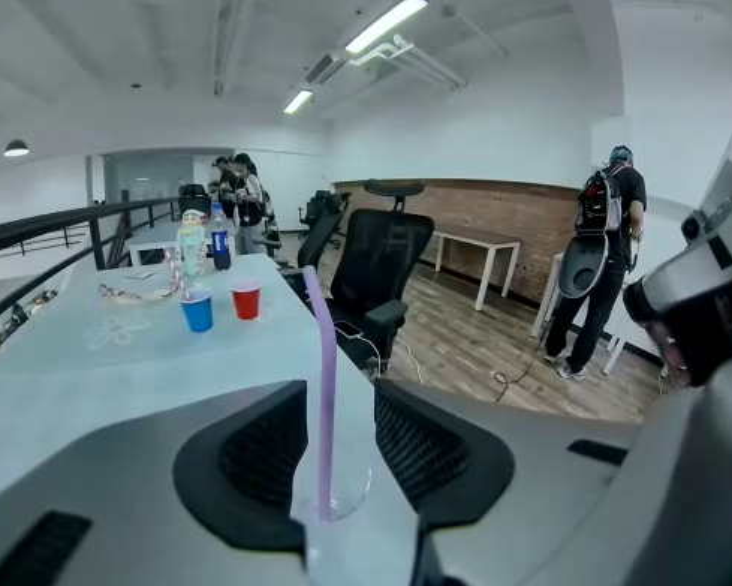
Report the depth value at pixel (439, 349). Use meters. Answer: approximately 1.797m
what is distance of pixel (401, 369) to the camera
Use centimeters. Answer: approximately 156.1cm
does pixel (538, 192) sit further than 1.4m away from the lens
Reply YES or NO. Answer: YES
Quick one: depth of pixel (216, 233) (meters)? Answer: approximately 0.680m
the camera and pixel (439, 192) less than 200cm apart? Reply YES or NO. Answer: NO
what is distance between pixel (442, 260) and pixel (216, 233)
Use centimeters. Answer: approximately 343.3cm
